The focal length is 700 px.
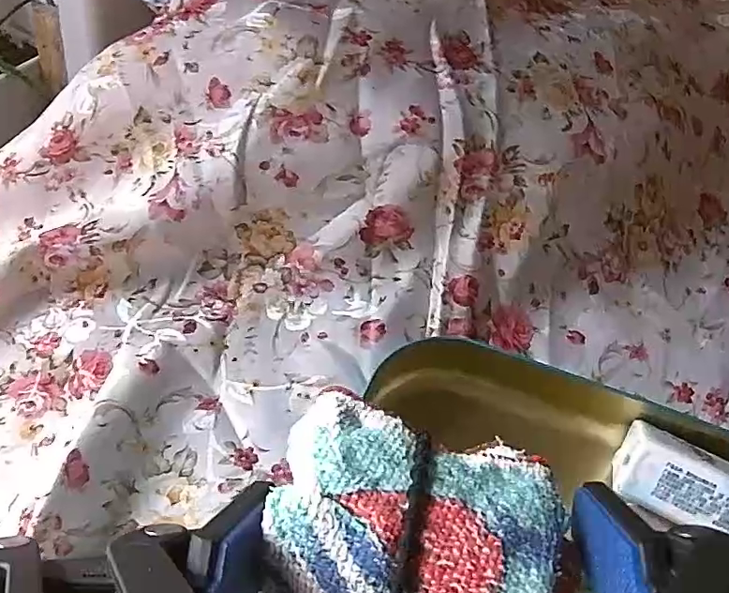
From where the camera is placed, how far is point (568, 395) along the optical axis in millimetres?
302

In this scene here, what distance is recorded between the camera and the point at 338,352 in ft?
1.06

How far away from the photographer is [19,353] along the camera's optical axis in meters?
0.32

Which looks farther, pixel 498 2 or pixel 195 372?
pixel 498 2

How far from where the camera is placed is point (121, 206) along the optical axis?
0.34 meters

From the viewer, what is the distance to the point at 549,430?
1.013 ft

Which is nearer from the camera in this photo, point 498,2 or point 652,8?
point 498,2

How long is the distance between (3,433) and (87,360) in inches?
2.16

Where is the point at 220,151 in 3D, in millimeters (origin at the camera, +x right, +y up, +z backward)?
(-71, 71, -335)

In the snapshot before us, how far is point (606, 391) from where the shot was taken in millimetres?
293

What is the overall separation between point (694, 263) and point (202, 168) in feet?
0.89

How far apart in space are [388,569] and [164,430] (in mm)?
207

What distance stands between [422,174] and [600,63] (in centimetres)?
13.2

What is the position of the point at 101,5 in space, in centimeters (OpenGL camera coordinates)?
(-17.4, 18.9, -40.7)

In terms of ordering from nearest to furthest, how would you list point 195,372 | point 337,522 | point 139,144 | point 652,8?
point 337,522, point 195,372, point 139,144, point 652,8

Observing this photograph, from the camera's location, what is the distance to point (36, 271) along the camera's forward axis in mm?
335

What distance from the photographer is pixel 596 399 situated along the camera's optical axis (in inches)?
11.73

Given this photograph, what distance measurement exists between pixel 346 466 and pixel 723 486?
0.19 m

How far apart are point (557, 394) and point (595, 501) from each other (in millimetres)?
185

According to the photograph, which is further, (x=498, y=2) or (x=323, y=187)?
(x=498, y=2)

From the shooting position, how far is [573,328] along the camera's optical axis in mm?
342

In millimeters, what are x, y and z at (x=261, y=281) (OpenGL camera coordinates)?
(-51, 7, -347)

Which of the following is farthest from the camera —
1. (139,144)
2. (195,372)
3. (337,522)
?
(139,144)
